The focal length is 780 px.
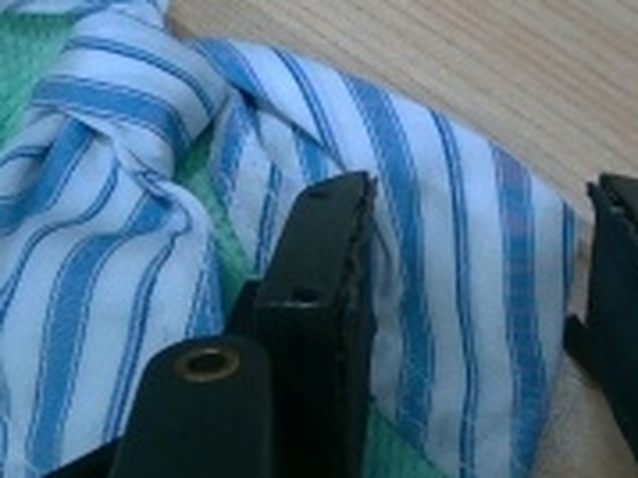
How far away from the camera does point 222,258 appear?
0.311 feet

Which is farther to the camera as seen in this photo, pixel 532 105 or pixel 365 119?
pixel 532 105

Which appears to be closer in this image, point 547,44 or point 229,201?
point 229,201

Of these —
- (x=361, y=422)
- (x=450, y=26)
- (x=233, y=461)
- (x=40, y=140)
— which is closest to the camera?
(x=233, y=461)

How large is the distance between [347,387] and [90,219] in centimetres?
4.2

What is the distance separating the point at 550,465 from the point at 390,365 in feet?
0.101

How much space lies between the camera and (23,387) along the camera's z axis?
0.090 m

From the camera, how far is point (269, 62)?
4.33 inches

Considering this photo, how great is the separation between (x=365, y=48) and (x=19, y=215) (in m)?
0.059

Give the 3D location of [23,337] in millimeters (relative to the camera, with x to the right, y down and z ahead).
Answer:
(-33, 11, 95)

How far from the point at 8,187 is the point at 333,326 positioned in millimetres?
62

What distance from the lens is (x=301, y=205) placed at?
0.085 m

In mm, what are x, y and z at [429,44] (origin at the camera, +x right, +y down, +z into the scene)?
(19, -32, 126)

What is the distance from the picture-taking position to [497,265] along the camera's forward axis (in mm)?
88

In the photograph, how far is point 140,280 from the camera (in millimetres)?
91

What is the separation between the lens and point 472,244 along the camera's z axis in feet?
0.290

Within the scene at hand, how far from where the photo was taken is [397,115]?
3.67 inches

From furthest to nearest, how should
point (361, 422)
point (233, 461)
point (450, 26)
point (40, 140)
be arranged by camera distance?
1. point (450, 26)
2. point (40, 140)
3. point (361, 422)
4. point (233, 461)

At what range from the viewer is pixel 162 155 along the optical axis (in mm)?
97

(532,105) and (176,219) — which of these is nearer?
(176,219)

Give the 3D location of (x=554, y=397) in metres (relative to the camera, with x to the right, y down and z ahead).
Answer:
(0.032, 0.022, 0.104)

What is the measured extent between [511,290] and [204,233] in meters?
0.036

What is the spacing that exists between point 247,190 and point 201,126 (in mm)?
11
